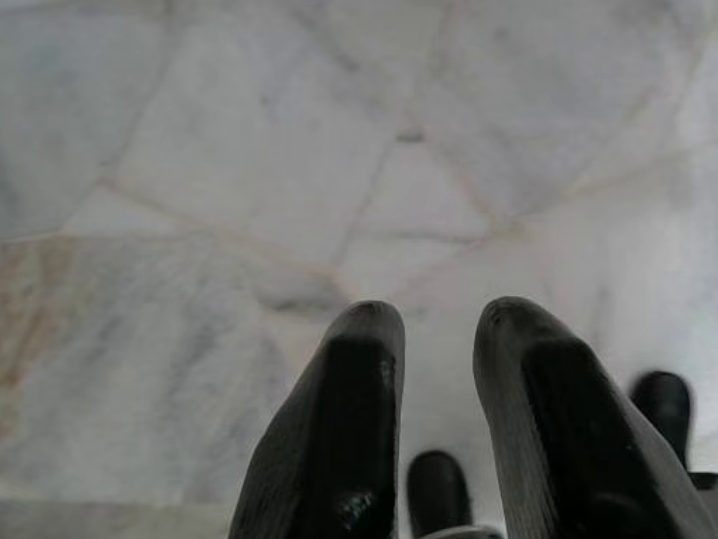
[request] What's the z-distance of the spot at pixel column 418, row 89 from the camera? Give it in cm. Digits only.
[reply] 74.1
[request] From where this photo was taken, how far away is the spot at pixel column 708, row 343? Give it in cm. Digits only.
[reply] 64.6
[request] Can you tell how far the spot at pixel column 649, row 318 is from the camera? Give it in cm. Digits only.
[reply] 65.9
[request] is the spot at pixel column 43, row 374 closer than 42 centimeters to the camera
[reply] no
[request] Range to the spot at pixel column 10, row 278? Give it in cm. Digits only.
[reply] 78.9
